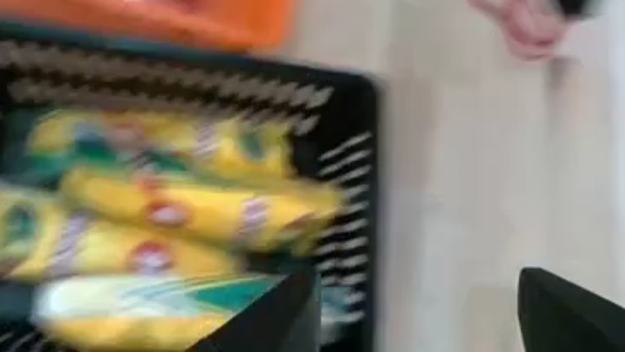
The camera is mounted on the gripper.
Distance from the claw tips to the yellow packet at (183,202) is estimated at 109 millimeters.
The distance between the lens and the black basket at (345,117) is 226 millimeters.
Lining up the fingers on the black basket at (345,117) means moving them 19 millimeters to the left and 6 millimeters up.
